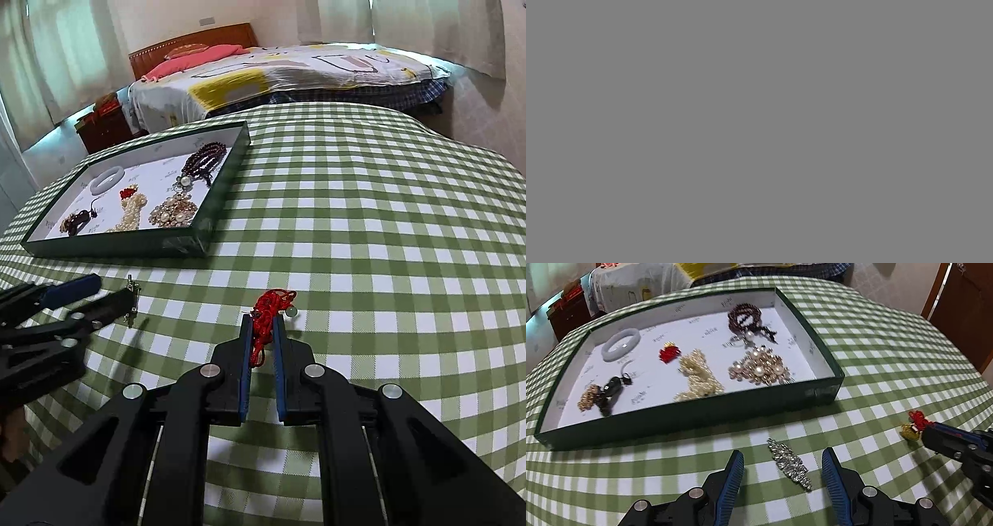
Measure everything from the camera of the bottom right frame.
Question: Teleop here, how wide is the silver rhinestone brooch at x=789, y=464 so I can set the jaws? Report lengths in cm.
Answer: roughly 1.6 centimetres

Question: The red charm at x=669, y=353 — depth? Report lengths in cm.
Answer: roughly 19.2 centimetres

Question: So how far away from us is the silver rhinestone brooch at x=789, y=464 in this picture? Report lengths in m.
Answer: roughly 0.132 metres

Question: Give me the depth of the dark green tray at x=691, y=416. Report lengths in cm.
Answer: roughly 13.1 centimetres

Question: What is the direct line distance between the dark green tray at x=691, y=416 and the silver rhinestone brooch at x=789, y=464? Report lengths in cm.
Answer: roughly 7.8 centimetres

